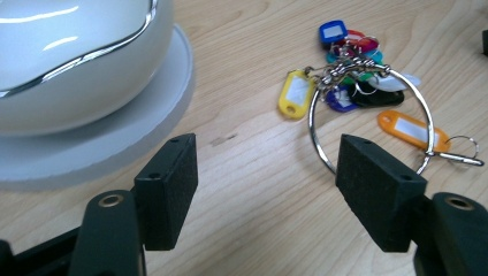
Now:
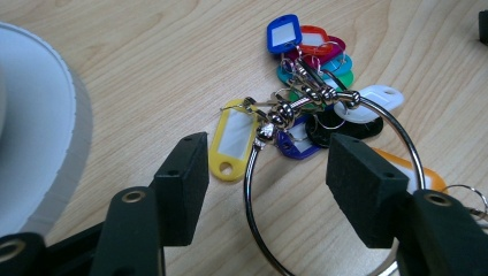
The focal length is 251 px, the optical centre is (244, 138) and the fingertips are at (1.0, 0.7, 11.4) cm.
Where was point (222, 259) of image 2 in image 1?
[288, 163]
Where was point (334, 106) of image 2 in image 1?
[368, 80]
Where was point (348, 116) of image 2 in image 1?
[379, 86]
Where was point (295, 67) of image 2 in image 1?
[342, 50]
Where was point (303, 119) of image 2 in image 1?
[345, 87]
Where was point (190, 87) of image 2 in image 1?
[263, 60]
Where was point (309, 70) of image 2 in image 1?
[354, 50]
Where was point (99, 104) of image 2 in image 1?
[199, 63]
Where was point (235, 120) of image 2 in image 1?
[296, 82]
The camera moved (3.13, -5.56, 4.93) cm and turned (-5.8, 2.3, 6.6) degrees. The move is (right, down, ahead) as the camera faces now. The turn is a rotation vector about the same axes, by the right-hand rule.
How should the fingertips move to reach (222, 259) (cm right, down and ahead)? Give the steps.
Match in image 1: (288, 163)
Lens distortion: small
Corrected for the turn = (288, 163) rotated by (5.8, -2.3, -6.6) degrees = (279, 133)
Disparity in y = 133 - 259 = -126 px
Pixels from centre = 133 - 138 = -5 px
Depth = (focal length × move down - pixels from centre × move ahead) / disparity = (251 × (-5.56) - (-5) × 4.93) / (-126) = (-1395.56 - (-24.65)) / (-126) = -1370.91 / (-126) = 10.9 cm
Right of the camera = (x - centre x) × depth / focal length = (222 - 244) × 10.9 / 251 = -1.0 cm
Down from the camera = (y - centre y) × depth / focal length = (259 - 138) × 10.9 / 251 = 5.3 cm
Offset = (right, down, depth) - fingertips = (-1.0, 5.3, 10.9) - (1.0, 0.7, 11.4) = (-2.0, 4.6, -0.5) cm
Between the fingers? no
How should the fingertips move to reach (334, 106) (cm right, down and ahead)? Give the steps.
Match in image 1: (368, 80)
Lens distortion: small
Corrected for the turn = (368, 80) rotated by (5.8, -2.3, -6.6) degrees = (350, 40)
Disparity in y = 40 - 106 = -66 px
Pixels from centre = 40 - 138 = -98 px
Depth = (focal length × move down - pixels from centre × move ahead) / disparity = (251 × (-5.56) - (-98) × 4.93) / (-66) = (-1395.56 - (-483.14)) / (-66) = -912.42 / (-66) = 13.8 cm
Right of the camera = (x - centre x) × depth / focal length = (334 - 244) × 13.8 / 251 = 4.9 cm
Down from the camera = (y - centre y) × depth / focal length = (106 - 138) × 13.8 / 251 = -1.8 cm
Offset = (right, down, depth) - fingertips = (4.9, -1.8, 13.8) - (1.0, 0.7, 11.4) = (3.9, -2.5, 2.4) cm
Between the fingers? no
